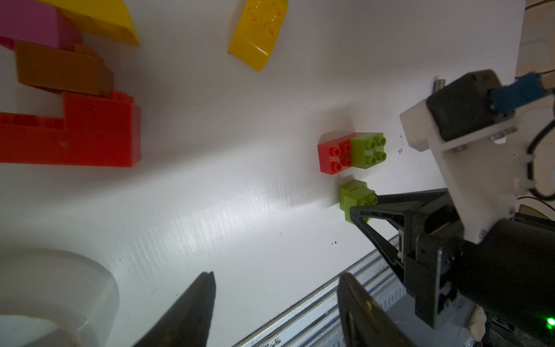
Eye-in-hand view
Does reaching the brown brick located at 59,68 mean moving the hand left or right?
left
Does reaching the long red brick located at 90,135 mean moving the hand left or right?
left
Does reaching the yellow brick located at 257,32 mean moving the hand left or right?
left
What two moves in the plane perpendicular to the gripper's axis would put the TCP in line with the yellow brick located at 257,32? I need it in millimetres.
left: 15, up: 112
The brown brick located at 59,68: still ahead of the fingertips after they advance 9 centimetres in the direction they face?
No.
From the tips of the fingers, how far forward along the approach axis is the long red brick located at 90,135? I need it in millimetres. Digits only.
48
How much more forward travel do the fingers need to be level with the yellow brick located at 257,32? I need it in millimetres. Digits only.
124
